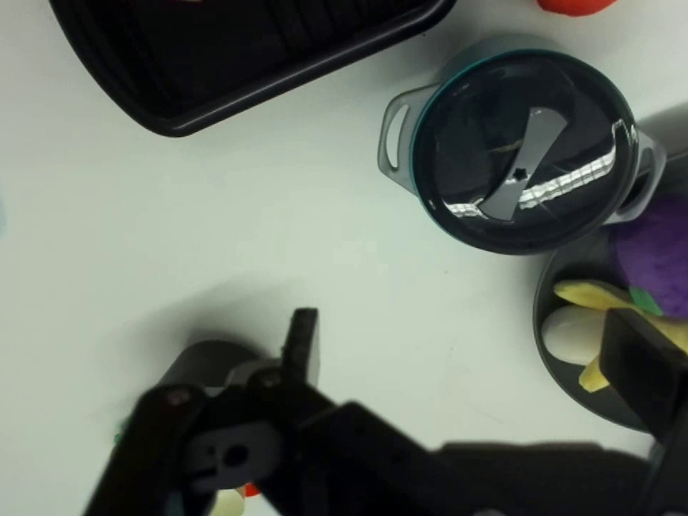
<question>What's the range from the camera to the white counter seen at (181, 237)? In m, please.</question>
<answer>0.450</answer>
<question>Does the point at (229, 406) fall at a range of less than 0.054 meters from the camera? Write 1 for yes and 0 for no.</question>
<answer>0</answer>
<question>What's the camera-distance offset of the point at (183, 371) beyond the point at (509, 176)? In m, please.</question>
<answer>0.193</answer>
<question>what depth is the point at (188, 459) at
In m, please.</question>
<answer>0.095</answer>
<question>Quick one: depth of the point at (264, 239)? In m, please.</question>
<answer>0.436</answer>
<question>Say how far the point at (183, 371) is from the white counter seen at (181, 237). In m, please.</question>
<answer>0.117</answer>
